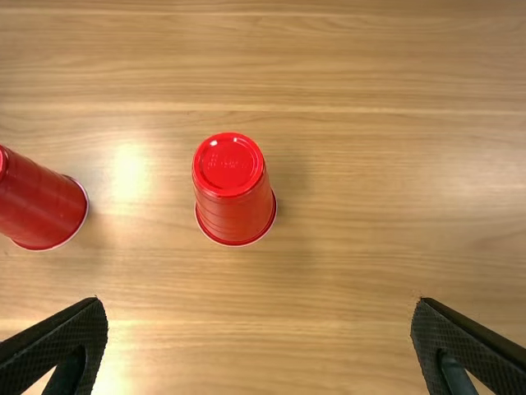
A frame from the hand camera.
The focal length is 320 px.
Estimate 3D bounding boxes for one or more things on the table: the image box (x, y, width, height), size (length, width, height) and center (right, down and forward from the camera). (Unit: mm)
- red plastic cup: [192, 132, 85, 114]; [76, 76, 114]; [-27, 3, 323] mm

